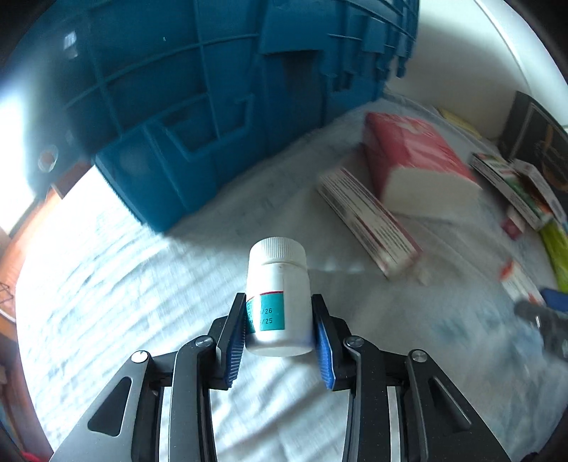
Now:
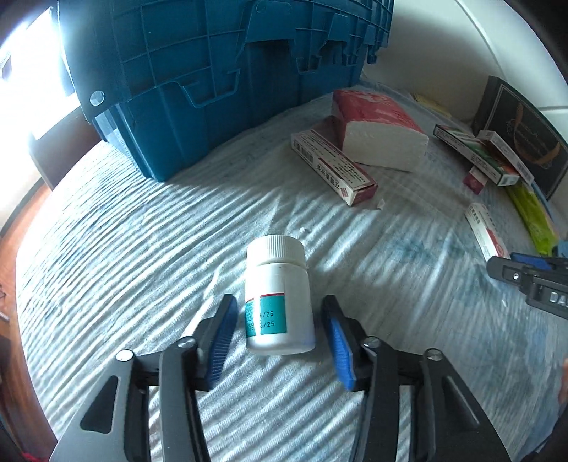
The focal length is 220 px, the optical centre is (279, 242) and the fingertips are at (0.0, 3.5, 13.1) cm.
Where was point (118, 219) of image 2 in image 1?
[113, 279]
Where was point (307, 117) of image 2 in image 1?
[333, 145]
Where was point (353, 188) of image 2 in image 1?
[397, 261]
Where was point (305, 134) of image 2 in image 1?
[336, 175]
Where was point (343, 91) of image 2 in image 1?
[377, 115]
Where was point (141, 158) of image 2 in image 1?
[132, 208]
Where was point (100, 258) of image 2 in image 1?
[97, 327]
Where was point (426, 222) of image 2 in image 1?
[468, 292]
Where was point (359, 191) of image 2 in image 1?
[403, 266]
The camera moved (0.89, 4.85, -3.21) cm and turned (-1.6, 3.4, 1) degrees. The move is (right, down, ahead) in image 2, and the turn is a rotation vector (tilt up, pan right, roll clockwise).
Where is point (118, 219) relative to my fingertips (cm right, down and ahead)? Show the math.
In image 1: (113, 279)
Lens distortion: too large to triangulate
Depth by eye ~ 16.1 cm
Right of the camera ~ -14.9 cm
Down from the camera ~ -2.2 cm
From the fingertips = (right, down, depth) - fingertips = (-14.9, -2.2, 16.1) - (0.0, 3.5, 13.1) = (-14.9, -5.7, 3.0) cm
Between the fingers? no
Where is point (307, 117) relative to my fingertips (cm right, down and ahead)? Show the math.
In image 1: (333, 145)
Lens distortion: too large to triangulate
Depth by eye ~ 25.2 cm
Right of the camera ~ 3.6 cm
Down from the camera ~ -16.3 cm
From the fingertips = (right, down, depth) - fingertips = (3.6, -16.3, 25.2) - (0.0, 3.5, 13.1) = (3.6, -19.8, 12.1) cm
Between the fingers? no
